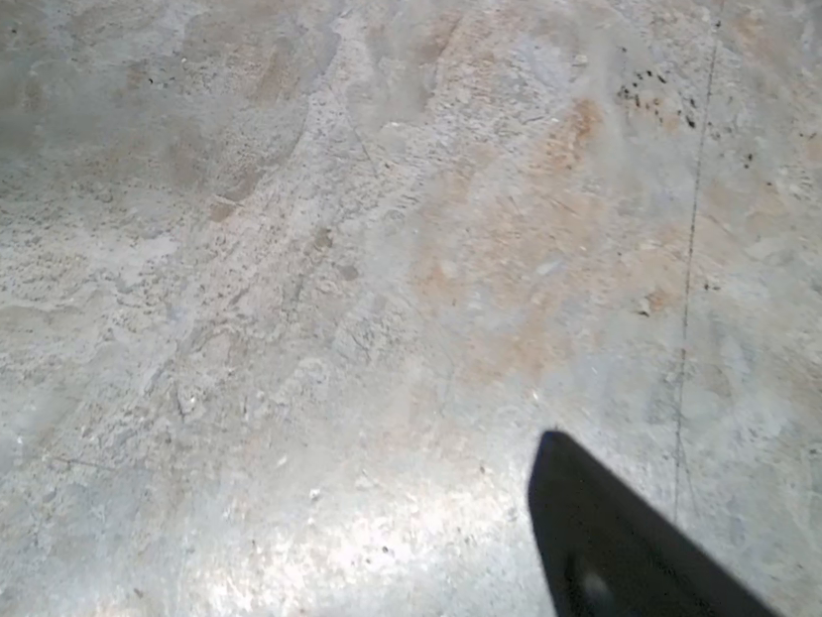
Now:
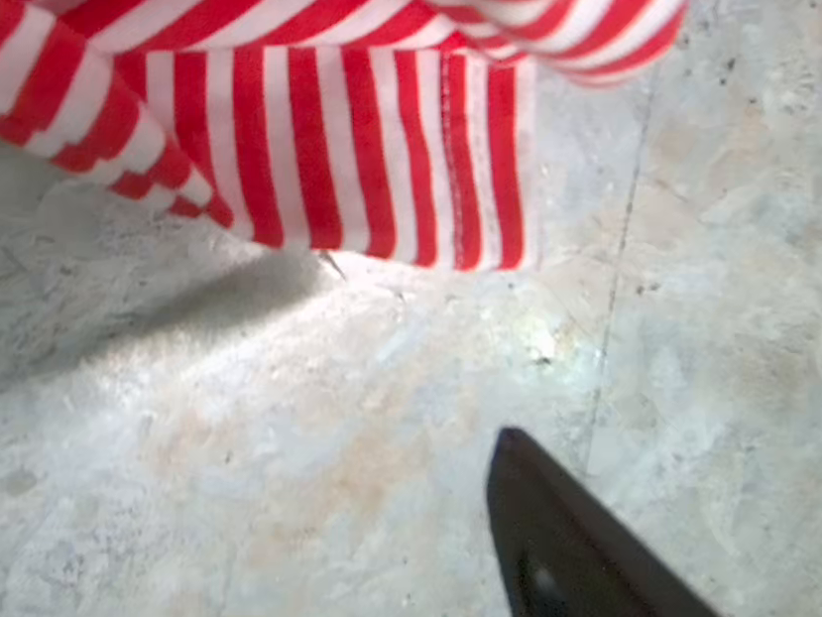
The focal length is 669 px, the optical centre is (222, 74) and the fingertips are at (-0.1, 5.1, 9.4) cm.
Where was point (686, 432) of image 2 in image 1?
[756, 413]
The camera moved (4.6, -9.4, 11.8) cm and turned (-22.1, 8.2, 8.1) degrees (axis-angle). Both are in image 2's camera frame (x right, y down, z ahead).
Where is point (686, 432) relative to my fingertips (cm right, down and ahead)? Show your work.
In image 1: (756, 413)
Lens distortion: small
With the camera's turn undone = (756, 413) rotated by (22.1, -8.2, -8.1) degrees = (597, 57)
Disparity in y = 57 − 432 = -375 px
Pixels from centre = 57 − 74 = -17 px
Depth = (focal length × move down − pixels from centre × move ahead) ÷ disparity = (669 × (-9.4) − (-17) × 11.8) ÷ (-375) = (-6288.6 − (-200.6)) ÷ (-375) = -6088 ÷ (-375) = 16.2 cm
Right of the camera ≈ 11.3 cm
Down from the camera ≈ 8.1 cm
From the fingertips = (right, down, depth) − fingertips = (11.3, 8.1, 16.2) − (-0.1, 5.1, 9.4) = (11.4, 3.0, 6.8) cm
Between the fingers? no
